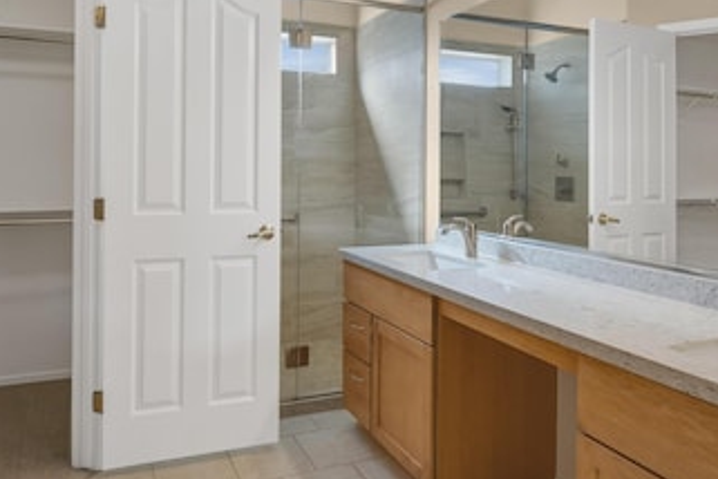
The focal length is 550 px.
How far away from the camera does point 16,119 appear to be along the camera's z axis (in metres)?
3.07

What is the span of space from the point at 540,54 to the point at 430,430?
157 centimetres

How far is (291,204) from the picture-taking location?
3.11 meters

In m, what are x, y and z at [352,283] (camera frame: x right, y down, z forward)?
(-0.04, 0.18, 2.56)

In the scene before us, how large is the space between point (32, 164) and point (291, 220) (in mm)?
1585

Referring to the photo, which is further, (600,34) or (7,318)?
(7,318)

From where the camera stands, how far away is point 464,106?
109 inches

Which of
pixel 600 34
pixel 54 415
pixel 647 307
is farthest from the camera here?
pixel 54 415

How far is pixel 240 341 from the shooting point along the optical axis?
2470mm

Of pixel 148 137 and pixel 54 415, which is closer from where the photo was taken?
pixel 148 137

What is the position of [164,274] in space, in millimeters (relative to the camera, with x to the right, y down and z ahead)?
(-814, 130, 2286)

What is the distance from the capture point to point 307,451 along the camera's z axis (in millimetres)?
2555

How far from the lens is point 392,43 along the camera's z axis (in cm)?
322

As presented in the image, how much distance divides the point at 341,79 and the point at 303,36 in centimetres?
37

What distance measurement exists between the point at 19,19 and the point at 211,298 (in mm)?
2123

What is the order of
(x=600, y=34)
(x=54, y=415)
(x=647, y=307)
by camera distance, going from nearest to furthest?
(x=647, y=307)
(x=600, y=34)
(x=54, y=415)

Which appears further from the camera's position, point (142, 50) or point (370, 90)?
point (370, 90)

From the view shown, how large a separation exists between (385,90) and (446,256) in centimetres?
114

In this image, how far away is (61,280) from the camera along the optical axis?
335cm

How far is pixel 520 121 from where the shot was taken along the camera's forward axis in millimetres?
2491

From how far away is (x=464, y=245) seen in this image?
9.04 ft

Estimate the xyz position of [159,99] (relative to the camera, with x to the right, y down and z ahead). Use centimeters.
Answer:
(-83, -59, 219)

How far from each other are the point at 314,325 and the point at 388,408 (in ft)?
3.22
